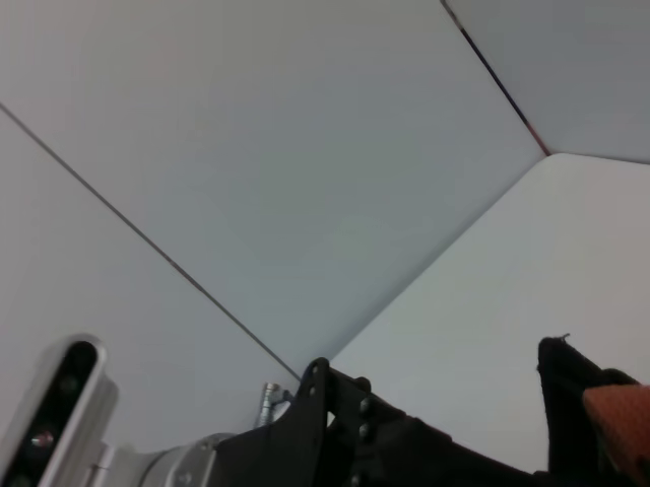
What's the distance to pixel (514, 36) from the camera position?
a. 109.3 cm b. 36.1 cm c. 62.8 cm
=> c.
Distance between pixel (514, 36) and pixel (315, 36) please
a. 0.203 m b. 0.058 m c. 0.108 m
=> a.
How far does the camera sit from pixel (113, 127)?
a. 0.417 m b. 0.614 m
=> b.
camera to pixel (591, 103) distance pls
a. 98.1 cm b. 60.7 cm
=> b.
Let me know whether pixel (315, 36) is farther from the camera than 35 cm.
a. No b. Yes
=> b.
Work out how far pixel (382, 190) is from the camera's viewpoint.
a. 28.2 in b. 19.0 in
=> a.
